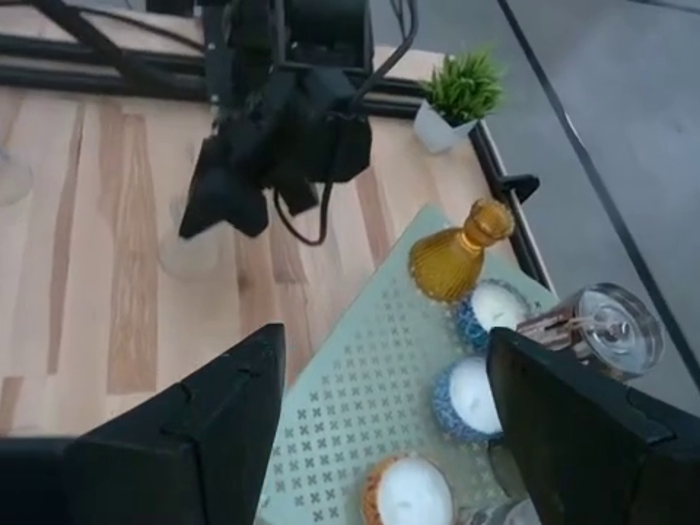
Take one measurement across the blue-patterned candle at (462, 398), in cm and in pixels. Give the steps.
Physical span ≈ 5.8 cm
Edges: (453, 363), (473, 441)
Apparent span = √((473 - 453)² + (441 - 363)²) = 81 px
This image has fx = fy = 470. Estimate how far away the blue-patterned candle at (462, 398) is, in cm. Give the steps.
Depth = focal length · physical span / apparent span = 470 · 5.8 / 81 = 33.7 cm
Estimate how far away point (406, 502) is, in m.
0.310
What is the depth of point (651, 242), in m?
2.191
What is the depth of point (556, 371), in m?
0.080
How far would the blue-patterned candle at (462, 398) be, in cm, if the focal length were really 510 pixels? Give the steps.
Depth = focal length · physical span / apparent span = 510 · 5.8 / 81 = 36.5 cm
